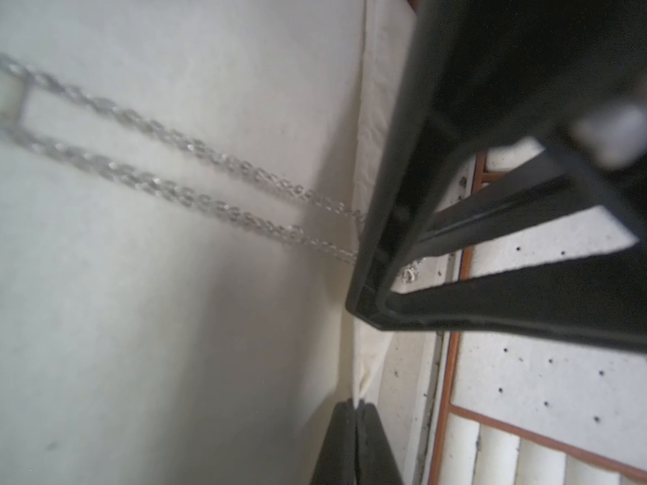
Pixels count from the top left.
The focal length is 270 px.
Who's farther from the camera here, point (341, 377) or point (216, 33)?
Point (341, 377)

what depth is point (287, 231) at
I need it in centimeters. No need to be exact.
Approximately 9 cm

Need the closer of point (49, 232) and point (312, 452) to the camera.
Point (49, 232)

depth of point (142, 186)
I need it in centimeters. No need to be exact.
Approximately 6 cm

